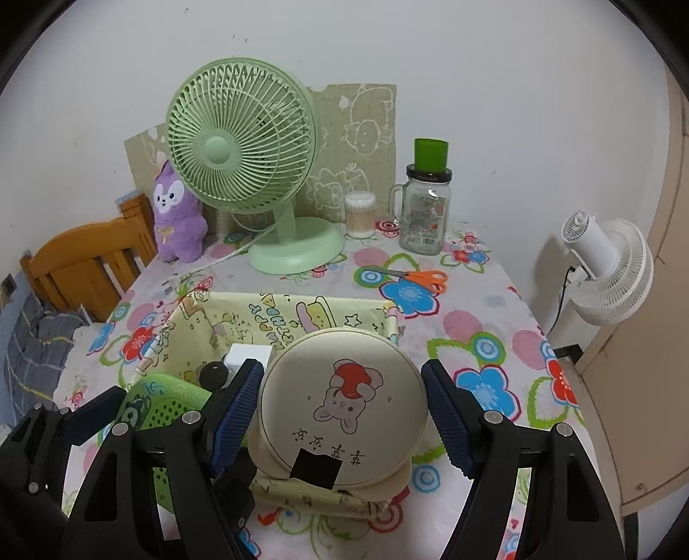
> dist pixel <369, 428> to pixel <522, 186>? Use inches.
About 25.0 in
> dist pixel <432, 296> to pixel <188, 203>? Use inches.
About 17.8 in
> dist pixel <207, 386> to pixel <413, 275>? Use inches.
About 12.2 in
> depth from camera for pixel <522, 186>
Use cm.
About 47.4 cm
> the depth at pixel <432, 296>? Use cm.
About 34.8 cm
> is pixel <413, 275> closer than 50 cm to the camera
Yes
